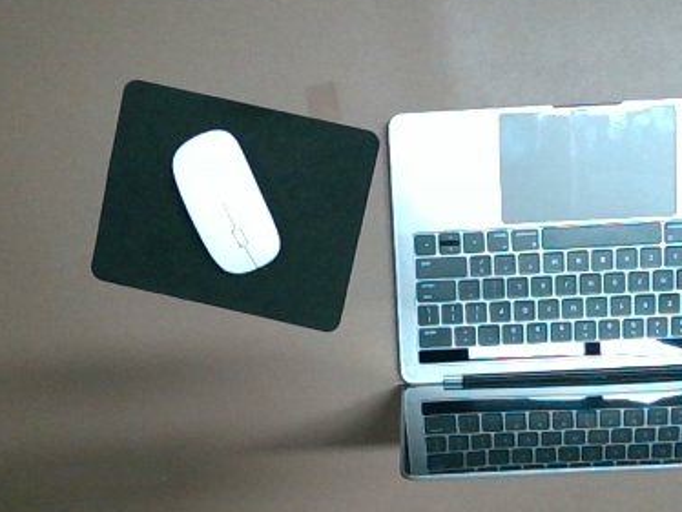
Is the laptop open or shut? It is open.
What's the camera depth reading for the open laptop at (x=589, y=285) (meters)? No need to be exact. 0.54
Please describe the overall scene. A white computer mouse rests on a dark rectangular mouse pad, which lies at a slight angle on a brownish surface. To the right is a silver laptop with dark keys, partly cut off by the edge of the photo. The laptop appears upside down from this viewpoint, and its keyboard is reflected in its screen.
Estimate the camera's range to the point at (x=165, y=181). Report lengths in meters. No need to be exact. 0.57
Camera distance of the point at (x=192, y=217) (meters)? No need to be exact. 0.55
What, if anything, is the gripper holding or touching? No gripper is visible in the photo, and nothing appears to be held.
